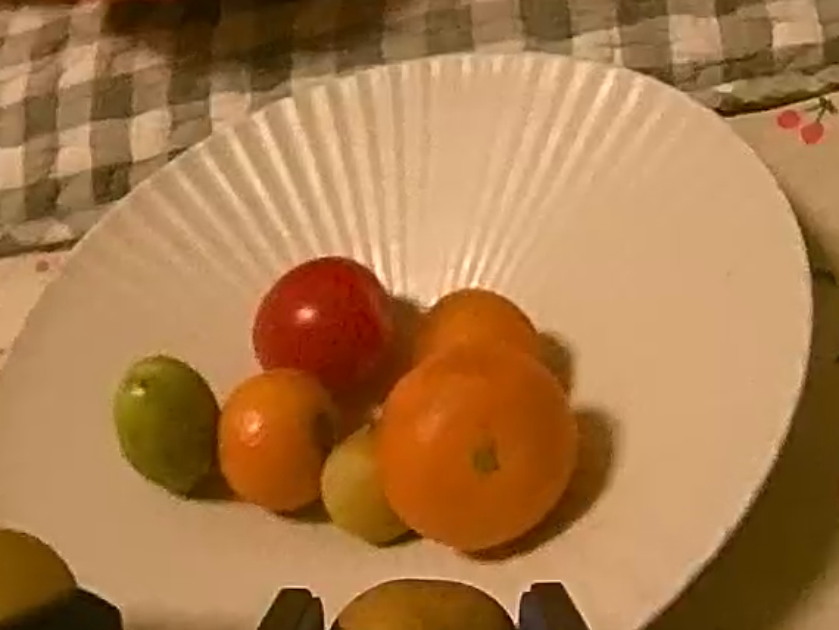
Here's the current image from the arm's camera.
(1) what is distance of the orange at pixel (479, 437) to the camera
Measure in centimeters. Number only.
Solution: 22
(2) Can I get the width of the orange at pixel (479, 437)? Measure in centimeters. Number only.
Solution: 4
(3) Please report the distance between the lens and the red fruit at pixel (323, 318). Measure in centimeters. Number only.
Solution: 28
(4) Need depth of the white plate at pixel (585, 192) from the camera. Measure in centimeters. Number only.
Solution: 29
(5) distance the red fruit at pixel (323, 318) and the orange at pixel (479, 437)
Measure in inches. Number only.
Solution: 3
